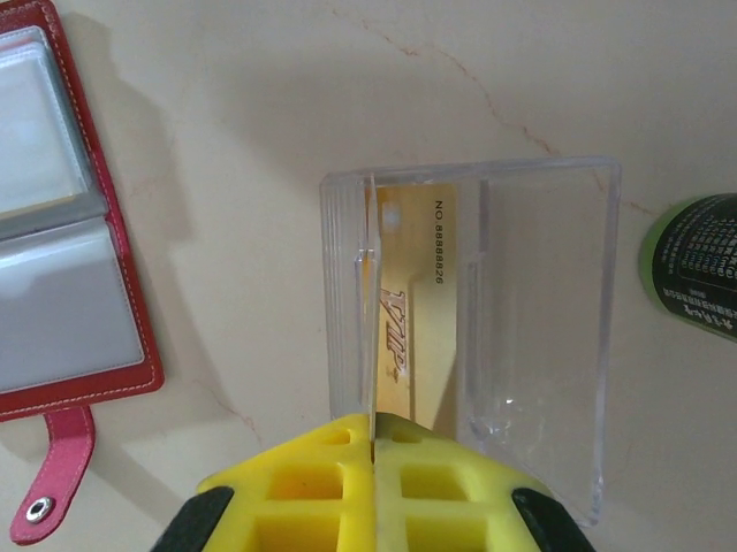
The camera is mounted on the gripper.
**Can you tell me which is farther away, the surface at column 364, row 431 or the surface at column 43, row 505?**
the surface at column 43, row 505

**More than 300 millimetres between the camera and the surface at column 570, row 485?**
no

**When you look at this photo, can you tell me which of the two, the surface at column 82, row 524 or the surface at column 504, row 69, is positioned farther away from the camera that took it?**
the surface at column 82, row 524

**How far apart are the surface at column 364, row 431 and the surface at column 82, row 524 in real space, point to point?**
201 millimetres

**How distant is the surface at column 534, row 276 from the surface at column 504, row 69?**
78 millimetres

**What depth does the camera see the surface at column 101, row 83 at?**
174 millimetres

